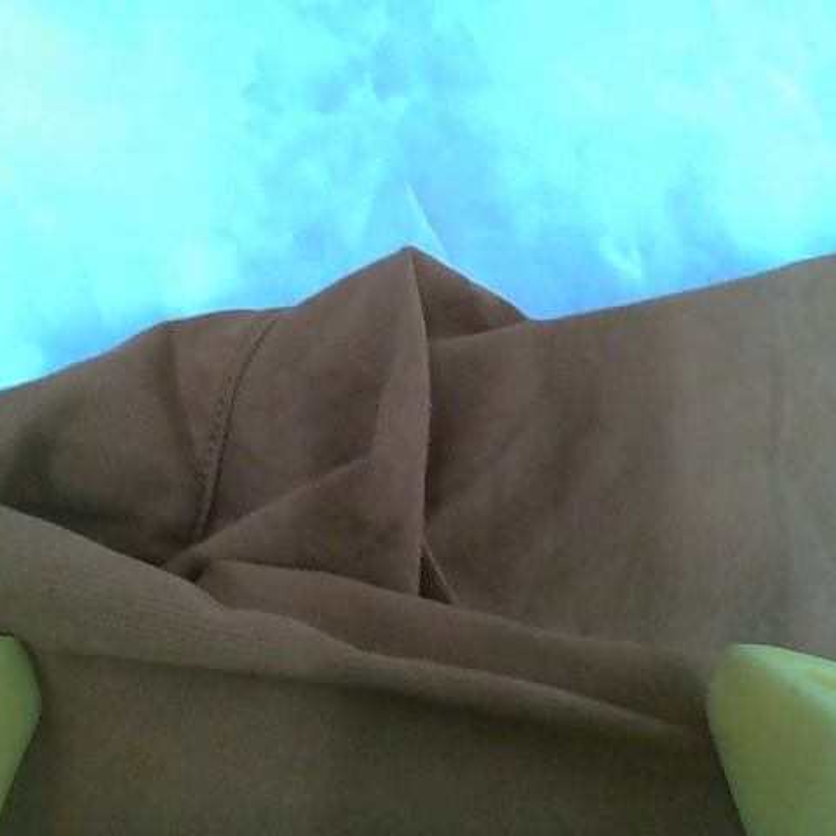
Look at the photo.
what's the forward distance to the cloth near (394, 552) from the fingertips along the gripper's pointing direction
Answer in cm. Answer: 3.9 cm
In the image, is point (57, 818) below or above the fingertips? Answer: below
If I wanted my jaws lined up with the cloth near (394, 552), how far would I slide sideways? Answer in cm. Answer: 0.5 cm right
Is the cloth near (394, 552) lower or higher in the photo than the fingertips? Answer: higher
